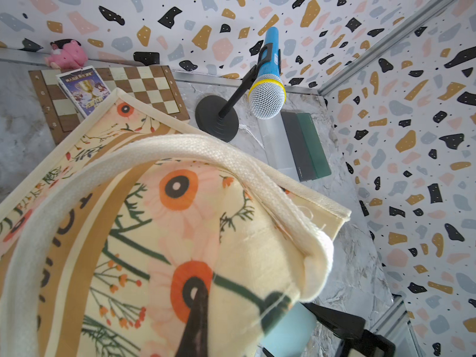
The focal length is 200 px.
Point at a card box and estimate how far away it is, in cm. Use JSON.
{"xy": [84, 89], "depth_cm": 32.0}
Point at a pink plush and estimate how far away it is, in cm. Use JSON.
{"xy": [65, 55], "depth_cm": 34.3}
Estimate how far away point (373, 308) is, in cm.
59.6
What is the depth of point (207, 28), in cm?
41.5
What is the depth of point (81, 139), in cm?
25.5
